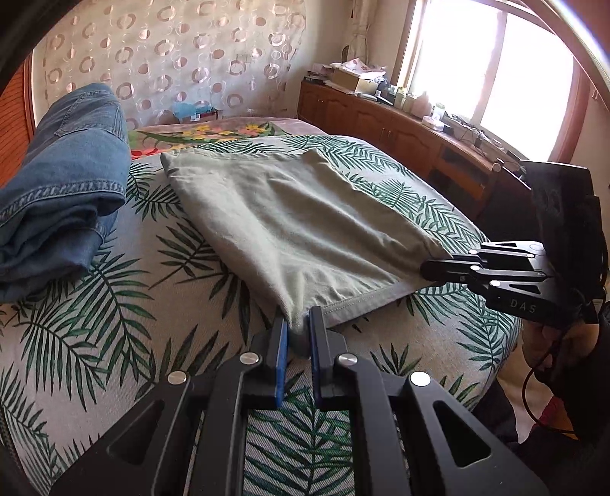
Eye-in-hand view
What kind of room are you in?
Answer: A bedroom.
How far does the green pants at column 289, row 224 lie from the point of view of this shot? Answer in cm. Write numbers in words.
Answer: twenty centimetres
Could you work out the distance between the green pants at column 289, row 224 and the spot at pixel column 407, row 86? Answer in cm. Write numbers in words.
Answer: two hundred three centimetres
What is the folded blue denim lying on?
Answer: The bed.
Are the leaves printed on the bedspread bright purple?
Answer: No, they're dark green.
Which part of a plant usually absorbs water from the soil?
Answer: The roots.
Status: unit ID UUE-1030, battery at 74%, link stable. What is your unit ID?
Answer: UUE-1030
